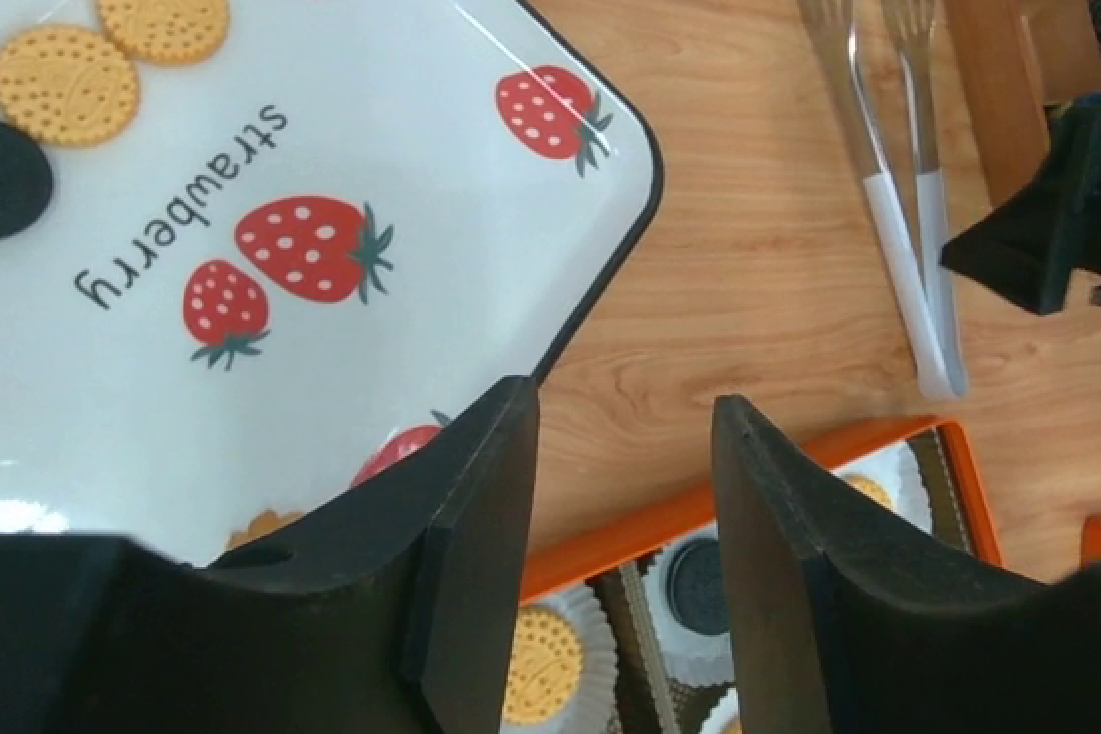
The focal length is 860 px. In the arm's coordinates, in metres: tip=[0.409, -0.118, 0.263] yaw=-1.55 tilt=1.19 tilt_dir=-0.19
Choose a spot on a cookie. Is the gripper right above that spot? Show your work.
Cookie: pixel (62, 76)
Spot straight below the gripper: (348, 467)
Gap right in the picture ~ -0.125 m
Gap up in the picture ~ 0.140 m
Picture right, in the arm's axes = (cos(yaw), sin(yaw)) = (cos(-1.55), sin(-1.55)) = (0.021, -1.000)
Picture up, in the arm's axes = (-sin(yaw), cos(yaw)) = (1.000, 0.021)
Move = gap right * picture right + gap up * picture up = -0.125 * (0.021, -1.000) + 0.140 * (1.000, 0.021) = (0.137, 0.128) m
Goal = tip + move = (0.409, -0.118) + (0.137, 0.128) = (0.546, 0.010) m
Distance to move = sqrt(0.137**2 + 0.128**2) = 0.187 m
Lined up (within 0.02 m)? 0.187 >= 0.02, so no
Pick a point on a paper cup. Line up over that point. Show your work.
Paper cup: pixel (588, 711)
Spot straight below the gripper: (348, 467)
Gap right in the picture ~ 0.114 m
Gap up in the picture ~ -0.101 m
Picture right, in the arm's axes = (cos(yaw), sin(yaw)) = (cos(-1.55), sin(-1.55)) = (0.021, -1.000)
Picture up, in the arm's axes = (-sin(yaw), cos(yaw)) = (1.000, 0.021)
Move = gap right * picture right + gap up * picture up = 0.114 * (0.021, -1.000) + (-0.101) * (1.000, 0.021) = (-0.099, -0.116) m
Goal = tip + move = (0.409, -0.118) + (-0.099, -0.116) = (0.310, -0.234) m
Distance to move = sqrt((-0.099)**2 + (-0.116)**2) = 0.153 m
Lined up before the move (within 0.02 m)? 0.153 >= 0.02, so no
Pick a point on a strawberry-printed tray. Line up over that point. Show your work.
Strawberry-printed tray: pixel (332, 246)
Spot straight below the gripper: (348, 467)
Gap right in the picture ~ -0.017 m
Gap up in the picture ~ 0.093 m
Picture right, in the arm's axes = (cos(yaw), sin(yaw)) = (cos(-1.55), sin(-1.55)) = (0.021, -1.000)
Picture up, in the arm's axes = (-sin(yaw), cos(yaw)) = (1.000, 0.021)
Move = gap right * picture right + gap up * picture up = -0.017 * (0.021, -1.000) + 0.093 * (1.000, 0.021) = (0.093, 0.019) m
Goal = tip + move = (0.409, -0.118) + (0.093, 0.019) = (0.502, -0.099) m
Distance to move = sqrt(0.093**2 + 0.019**2) = 0.095 m
Lined up before the move (within 0.02 m)? 0.095 >= 0.02, so no
